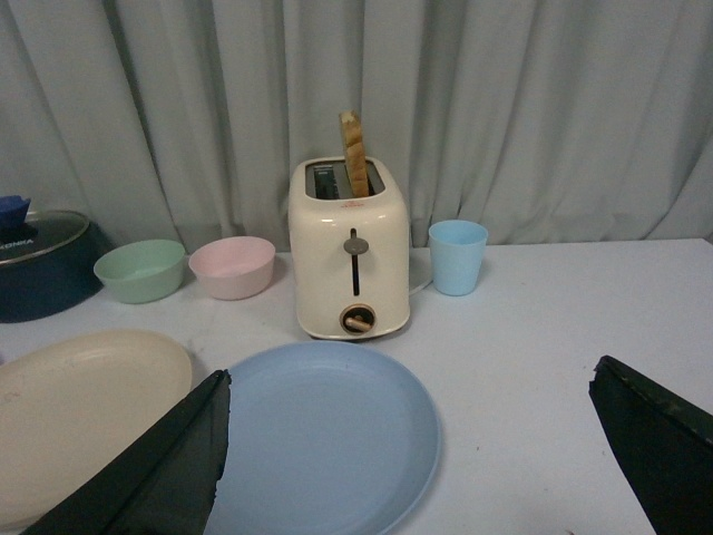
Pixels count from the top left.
Which is further off, the beige plate at [78, 414] or point [679, 20]? Reply in plain English. -> When the beige plate at [78, 414] and point [679, 20] are compared by camera distance, the farther is point [679, 20].
depth check: point [15, 220] beyond the blue plate at [324, 436]? (yes/no) -> Yes
In terms of distance to the camera, which is greater: point [530, 375] or point [257, 440]? Reply in plain English. -> Seen from the camera, of point [530, 375] and point [257, 440] the further one is point [530, 375].
Which one is more in the foreground, point [1, 300] or point [487, 488]? Reply in plain English. -> Of point [487, 488] and point [1, 300], the one nearer the lens is point [487, 488].
Less than 1000 millimetres from the camera: is that where point [97, 331] is? (yes/no) -> Yes
